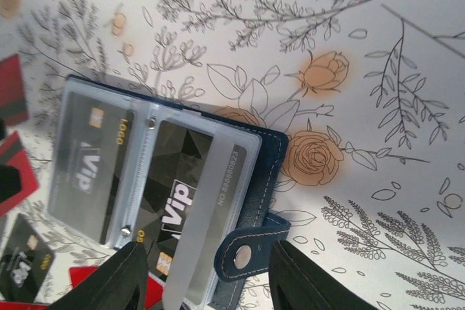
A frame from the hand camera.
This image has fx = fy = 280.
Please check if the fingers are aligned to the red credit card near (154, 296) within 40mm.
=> no
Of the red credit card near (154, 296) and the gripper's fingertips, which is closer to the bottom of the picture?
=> the red credit card near (154, 296)
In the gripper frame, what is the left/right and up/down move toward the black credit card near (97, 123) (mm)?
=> 70 left, 19 up
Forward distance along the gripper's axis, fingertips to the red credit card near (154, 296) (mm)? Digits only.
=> 48
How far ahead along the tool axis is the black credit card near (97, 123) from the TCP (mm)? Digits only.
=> 86
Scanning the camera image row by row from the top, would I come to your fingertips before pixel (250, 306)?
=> yes
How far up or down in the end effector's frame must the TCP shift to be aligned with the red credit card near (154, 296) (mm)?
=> 83 down
